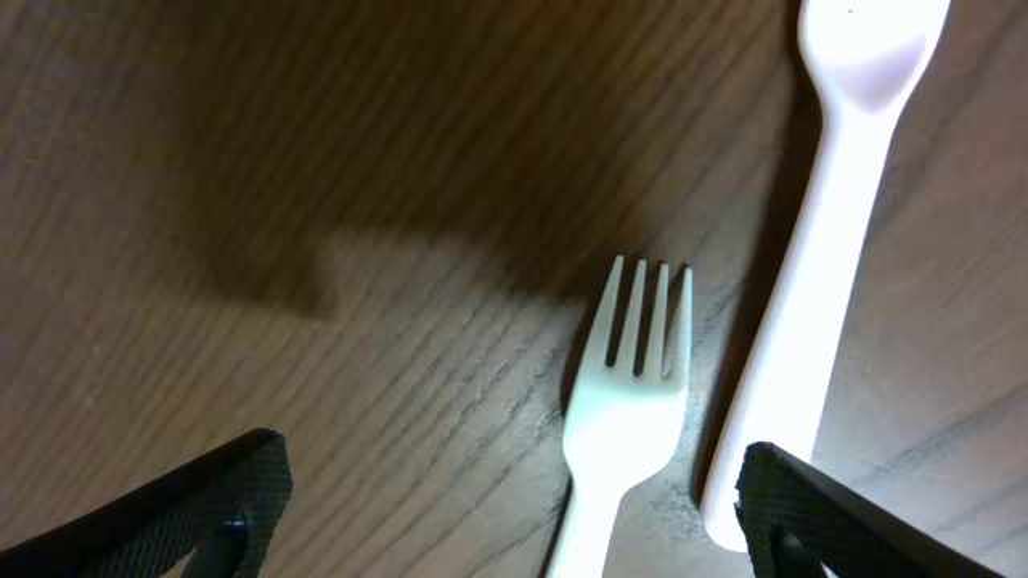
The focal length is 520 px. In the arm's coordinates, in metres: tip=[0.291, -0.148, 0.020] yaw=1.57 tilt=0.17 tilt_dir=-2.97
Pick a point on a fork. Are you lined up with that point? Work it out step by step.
Fork: at (627, 410)
Going straight down, the gripper lands at: (513, 394)
Error right in the picture ≈ 0.026 m
Error up in the picture ≈ 0.002 m
Picture right, in the arm's axes = (cos(yaw), sin(yaw)) = (cos(1.57), sin(1.57)) = (0.001, 1.000)
Picture up, in the arm's axes = (-sin(yaw), cos(yaw)) = (-1.000, 0.001)
Move = error right × picture right + error up × picture up = 0.026 × (0.001, 1.000) + 0.002 × (-1.000, 0.001) = (-0.002, 0.026) m
Goal = tip + move = (0.291, -0.148) + (-0.002, 0.026) = (0.289, -0.122) m
Length of the move = √((-0.002)² + 0.026²) = 0.026 m
Lined up (within 0.02 m)? 0.026 ≥ 0.02, so no
